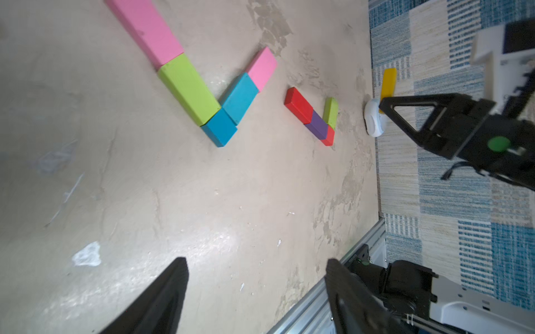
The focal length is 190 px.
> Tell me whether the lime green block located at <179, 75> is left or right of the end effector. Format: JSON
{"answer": "left"}
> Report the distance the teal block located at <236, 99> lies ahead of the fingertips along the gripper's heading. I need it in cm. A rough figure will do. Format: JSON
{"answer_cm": 17}
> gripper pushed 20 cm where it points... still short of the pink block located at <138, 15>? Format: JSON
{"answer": false}
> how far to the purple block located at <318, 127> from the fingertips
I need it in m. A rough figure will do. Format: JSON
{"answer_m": 0.29}
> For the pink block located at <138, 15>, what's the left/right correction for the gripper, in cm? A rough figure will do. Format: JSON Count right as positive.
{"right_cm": -10}
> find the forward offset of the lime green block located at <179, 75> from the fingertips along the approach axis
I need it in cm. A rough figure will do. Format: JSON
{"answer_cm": 13}
